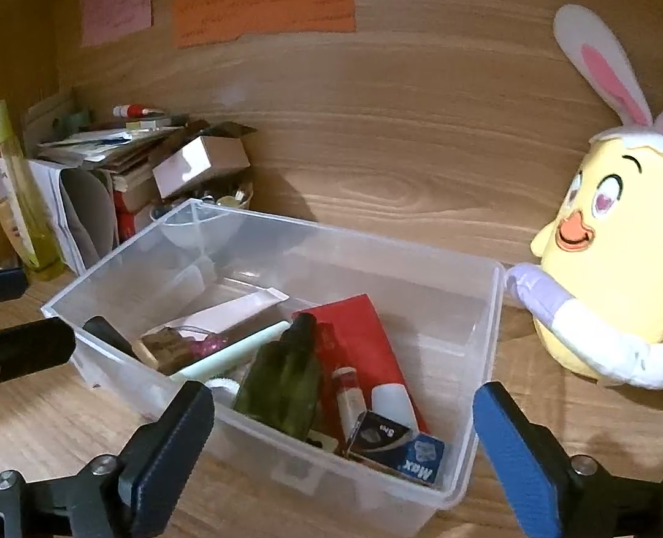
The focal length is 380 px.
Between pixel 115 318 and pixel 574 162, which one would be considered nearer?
pixel 115 318

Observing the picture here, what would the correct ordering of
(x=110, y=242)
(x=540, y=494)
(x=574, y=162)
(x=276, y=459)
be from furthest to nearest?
(x=110, y=242), (x=574, y=162), (x=276, y=459), (x=540, y=494)

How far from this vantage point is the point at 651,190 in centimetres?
15.4

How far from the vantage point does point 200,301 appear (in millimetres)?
320

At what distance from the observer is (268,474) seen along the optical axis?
6.76 inches

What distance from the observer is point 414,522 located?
14.0cm

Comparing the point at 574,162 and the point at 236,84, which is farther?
the point at 236,84

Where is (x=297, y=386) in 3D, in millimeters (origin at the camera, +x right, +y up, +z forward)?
(-18, -60, 187)

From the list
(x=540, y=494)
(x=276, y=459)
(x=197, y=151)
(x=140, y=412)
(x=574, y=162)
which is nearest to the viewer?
(x=540, y=494)

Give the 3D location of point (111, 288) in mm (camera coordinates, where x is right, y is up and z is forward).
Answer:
(-161, -13, 244)

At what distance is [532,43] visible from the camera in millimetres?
234

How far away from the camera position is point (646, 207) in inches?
6.14

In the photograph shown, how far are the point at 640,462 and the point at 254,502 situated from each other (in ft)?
0.815

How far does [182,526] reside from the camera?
0.160 metres

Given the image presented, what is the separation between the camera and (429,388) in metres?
0.238

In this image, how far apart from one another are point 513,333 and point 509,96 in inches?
7.74

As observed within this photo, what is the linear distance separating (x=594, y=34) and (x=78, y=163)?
449 millimetres

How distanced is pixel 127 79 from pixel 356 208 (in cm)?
33.6

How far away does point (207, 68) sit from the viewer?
0.349 m

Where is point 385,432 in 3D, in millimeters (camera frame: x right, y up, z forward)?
(28, -84, 181)

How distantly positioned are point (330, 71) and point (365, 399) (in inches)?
10.89

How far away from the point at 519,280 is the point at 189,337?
230 mm

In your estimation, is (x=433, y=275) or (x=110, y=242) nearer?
(x=433, y=275)
